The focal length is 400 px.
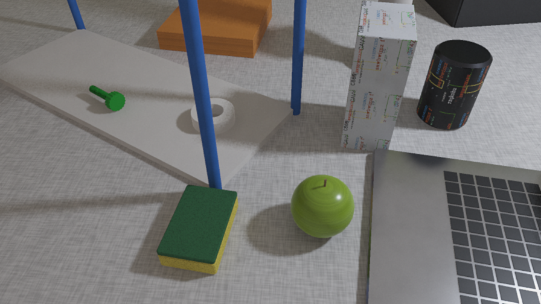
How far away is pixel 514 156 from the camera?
21.38 inches

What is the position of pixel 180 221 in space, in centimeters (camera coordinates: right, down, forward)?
(-9.8, 7.6, 43.4)

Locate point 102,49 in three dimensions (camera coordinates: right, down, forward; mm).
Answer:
(-313, -191, 744)

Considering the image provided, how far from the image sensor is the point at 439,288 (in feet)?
1.282

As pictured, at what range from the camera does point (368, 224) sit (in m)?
0.462

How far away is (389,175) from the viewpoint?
19.78 inches

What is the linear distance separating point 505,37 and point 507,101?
23.0 centimetres

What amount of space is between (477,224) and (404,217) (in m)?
0.080

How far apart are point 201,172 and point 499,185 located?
37.0cm

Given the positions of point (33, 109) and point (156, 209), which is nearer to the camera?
point (156, 209)

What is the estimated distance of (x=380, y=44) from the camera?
444 millimetres

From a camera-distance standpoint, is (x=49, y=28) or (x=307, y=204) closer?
(x=307, y=204)

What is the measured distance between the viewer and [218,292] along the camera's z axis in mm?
401

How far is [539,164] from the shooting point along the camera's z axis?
531 mm

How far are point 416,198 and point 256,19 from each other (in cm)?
47.4

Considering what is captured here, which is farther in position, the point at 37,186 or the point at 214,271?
the point at 37,186

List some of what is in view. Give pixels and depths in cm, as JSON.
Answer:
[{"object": "sponge", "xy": [198, 229], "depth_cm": 42.6}, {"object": "bolt", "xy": [111, 99], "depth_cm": 58.6}, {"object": "box", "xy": [378, 73], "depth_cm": 46.9}]

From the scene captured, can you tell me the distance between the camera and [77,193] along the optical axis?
0.499 meters
